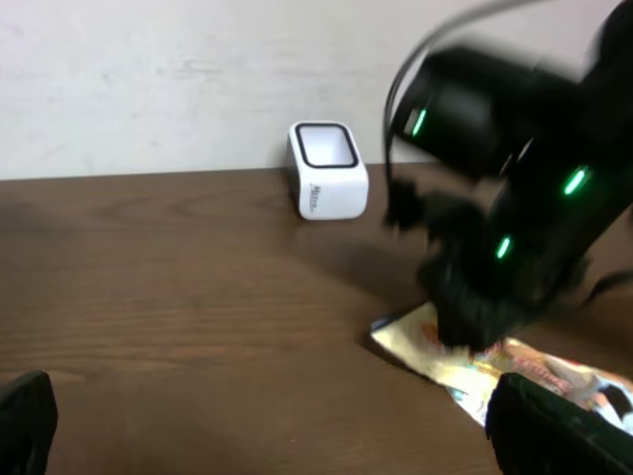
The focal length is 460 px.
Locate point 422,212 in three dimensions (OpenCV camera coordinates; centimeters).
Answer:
(7.6, -1.9, 34.3)

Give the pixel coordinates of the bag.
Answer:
[531, 370]

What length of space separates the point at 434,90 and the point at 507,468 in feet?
0.682

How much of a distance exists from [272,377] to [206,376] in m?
0.053

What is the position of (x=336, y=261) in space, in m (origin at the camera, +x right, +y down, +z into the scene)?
(0.021, 0.026, 0.513)

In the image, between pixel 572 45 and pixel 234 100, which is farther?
pixel 572 45

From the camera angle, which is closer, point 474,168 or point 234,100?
point 474,168

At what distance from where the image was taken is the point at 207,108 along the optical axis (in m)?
0.599

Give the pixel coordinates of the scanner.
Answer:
(328,170)

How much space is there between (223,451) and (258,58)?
470 mm

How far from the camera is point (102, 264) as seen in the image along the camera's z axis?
451mm

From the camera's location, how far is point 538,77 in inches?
9.49

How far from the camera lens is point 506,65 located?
0.815 ft

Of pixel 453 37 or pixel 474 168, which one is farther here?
pixel 453 37

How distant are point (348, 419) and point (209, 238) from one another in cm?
25.9

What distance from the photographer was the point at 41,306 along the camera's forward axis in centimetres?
39.2

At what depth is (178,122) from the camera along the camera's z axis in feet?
1.958

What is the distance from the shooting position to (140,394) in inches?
13.29

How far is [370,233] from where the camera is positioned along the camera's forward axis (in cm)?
56.9
